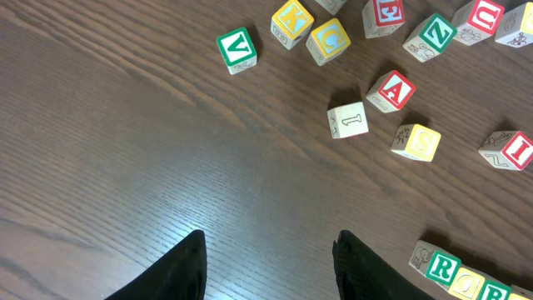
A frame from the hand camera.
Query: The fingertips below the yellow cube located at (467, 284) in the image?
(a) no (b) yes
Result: (a) no
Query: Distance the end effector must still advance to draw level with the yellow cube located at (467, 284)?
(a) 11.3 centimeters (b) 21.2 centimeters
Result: (a) 11.3 centimeters
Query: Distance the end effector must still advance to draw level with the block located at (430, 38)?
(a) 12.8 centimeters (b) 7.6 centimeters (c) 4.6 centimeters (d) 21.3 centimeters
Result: (d) 21.3 centimeters
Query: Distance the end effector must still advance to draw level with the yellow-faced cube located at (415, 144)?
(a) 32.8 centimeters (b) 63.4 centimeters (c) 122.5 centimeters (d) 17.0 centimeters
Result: (d) 17.0 centimeters
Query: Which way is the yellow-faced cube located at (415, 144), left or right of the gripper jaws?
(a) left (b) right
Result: (b) right
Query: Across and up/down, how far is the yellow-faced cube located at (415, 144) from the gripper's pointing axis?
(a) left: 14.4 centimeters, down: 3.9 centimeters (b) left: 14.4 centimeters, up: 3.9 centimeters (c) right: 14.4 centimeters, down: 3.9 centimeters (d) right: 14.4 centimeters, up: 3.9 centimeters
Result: (c) right: 14.4 centimeters, down: 3.9 centimeters
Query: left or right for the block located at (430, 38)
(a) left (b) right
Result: (b) right
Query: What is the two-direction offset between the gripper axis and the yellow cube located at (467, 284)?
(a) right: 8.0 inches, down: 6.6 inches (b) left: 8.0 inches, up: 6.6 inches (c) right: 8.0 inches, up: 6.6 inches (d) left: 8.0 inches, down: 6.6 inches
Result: (a) right: 8.0 inches, down: 6.6 inches
